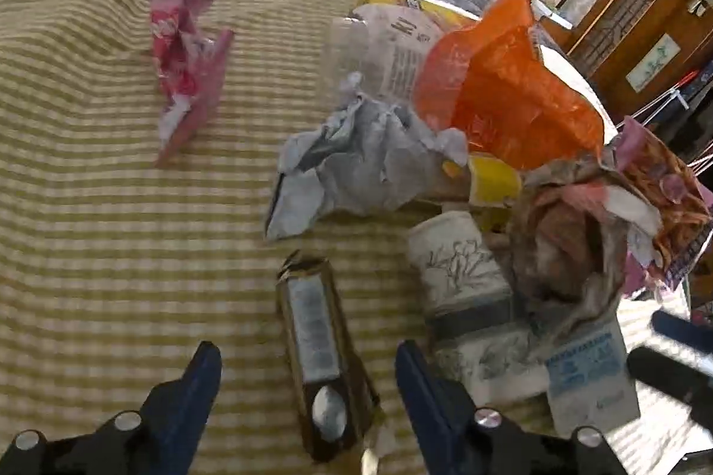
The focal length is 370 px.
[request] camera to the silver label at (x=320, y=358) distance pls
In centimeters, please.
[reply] approximately 12 cm
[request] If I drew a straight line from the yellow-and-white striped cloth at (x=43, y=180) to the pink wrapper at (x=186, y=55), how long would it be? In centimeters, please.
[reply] approximately 11 cm
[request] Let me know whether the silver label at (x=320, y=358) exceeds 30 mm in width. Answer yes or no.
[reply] no
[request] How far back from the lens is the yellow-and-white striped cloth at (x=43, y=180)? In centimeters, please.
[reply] approximately 16 cm
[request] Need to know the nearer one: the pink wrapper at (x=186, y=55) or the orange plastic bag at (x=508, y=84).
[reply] the orange plastic bag
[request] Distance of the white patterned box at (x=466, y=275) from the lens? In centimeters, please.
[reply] approximately 14 cm
